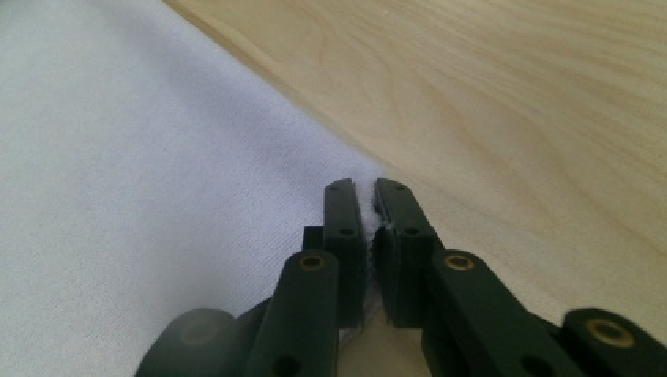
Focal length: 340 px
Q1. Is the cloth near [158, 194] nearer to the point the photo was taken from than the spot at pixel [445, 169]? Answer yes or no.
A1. No

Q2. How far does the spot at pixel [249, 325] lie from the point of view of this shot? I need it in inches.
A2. I'd say 2.4 in.

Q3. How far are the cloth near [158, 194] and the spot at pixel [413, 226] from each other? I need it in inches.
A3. approx 4.4 in

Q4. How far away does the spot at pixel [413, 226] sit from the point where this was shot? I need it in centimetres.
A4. Looks like 8.0 cm.

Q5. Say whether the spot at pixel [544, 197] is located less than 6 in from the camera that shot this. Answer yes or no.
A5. Yes

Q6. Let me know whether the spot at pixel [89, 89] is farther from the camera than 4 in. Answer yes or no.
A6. Yes

